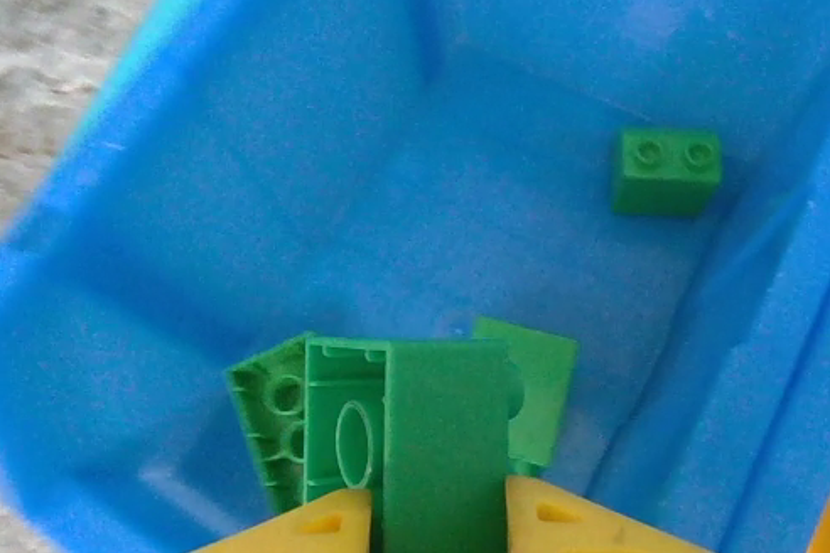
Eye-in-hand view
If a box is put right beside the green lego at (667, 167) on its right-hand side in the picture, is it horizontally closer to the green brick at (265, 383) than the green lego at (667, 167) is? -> no
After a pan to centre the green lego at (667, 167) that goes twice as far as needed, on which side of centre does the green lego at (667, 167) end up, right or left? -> left
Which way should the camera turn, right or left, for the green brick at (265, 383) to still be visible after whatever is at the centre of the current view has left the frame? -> left
